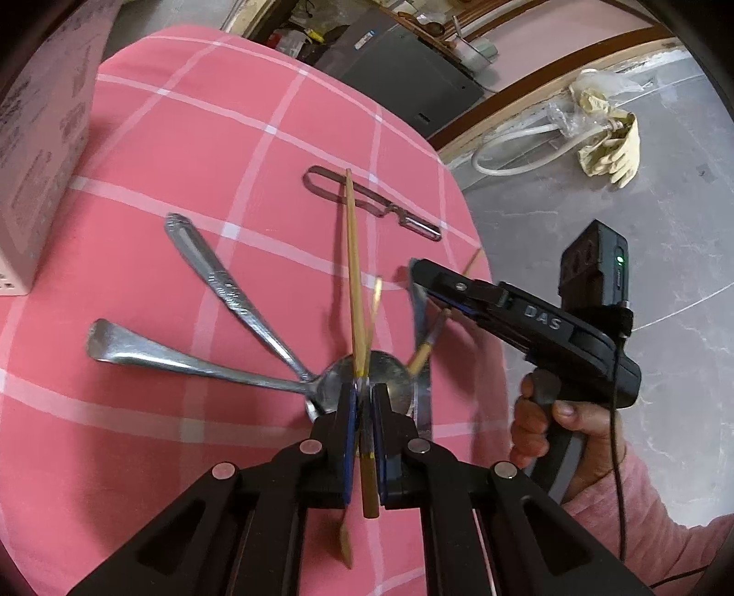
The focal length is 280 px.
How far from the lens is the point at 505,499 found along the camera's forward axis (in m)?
0.051

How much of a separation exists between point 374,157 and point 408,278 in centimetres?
12.7

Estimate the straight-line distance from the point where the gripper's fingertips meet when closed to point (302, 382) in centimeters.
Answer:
3.0

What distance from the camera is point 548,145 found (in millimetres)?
550

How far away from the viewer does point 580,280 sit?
15.2 cm

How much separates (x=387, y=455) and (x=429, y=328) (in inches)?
5.75

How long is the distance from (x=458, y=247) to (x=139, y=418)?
0.309m

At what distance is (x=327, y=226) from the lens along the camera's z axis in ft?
0.607

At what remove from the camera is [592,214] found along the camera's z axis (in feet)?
1.620

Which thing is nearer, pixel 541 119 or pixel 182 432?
pixel 182 432

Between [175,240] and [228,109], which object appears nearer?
[175,240]

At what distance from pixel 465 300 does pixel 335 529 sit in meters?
0.151

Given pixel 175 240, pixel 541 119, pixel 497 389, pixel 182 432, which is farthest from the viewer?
pixel 541 119

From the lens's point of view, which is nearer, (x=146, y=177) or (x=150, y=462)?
(x=150, y=462)

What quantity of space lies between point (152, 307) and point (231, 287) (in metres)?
0.041

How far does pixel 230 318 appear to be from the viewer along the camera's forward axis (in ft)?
0.406

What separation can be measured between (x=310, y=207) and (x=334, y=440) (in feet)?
0.503

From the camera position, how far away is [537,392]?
0.158m

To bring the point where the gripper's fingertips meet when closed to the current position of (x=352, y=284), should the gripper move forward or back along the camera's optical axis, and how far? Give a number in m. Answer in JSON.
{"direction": "forward", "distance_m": 0.030}

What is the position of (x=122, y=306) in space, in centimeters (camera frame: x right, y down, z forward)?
(-10.4, -0.6, 9.0)

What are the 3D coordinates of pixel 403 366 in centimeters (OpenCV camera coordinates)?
(2.2, 2.6, 15.3)

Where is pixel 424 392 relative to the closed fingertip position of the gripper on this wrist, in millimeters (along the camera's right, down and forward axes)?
(42, 14, 56)

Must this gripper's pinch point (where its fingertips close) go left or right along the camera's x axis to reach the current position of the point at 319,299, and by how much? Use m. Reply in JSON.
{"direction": "left", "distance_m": 0.025}

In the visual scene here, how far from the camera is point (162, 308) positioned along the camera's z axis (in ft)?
0.337

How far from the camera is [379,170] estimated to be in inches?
9.48

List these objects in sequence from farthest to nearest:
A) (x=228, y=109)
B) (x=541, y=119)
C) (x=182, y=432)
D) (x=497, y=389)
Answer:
1. (x=541, y=119)
2. (x=497, y=389)
3. (x=228, y=109)
4. (x=182, y=432)

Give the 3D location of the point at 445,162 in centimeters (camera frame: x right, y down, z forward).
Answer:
(26.0, -49.5, 76.4)
